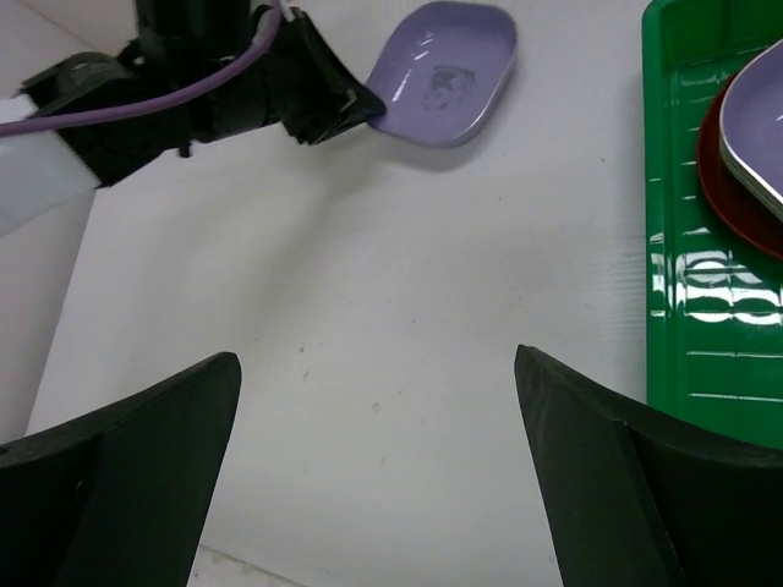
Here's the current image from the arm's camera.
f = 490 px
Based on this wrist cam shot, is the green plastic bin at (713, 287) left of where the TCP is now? No.
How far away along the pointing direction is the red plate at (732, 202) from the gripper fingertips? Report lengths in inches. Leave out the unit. 6.1
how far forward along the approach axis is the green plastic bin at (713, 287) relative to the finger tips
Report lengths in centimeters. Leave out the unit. 12.4
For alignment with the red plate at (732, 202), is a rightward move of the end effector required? Yes.
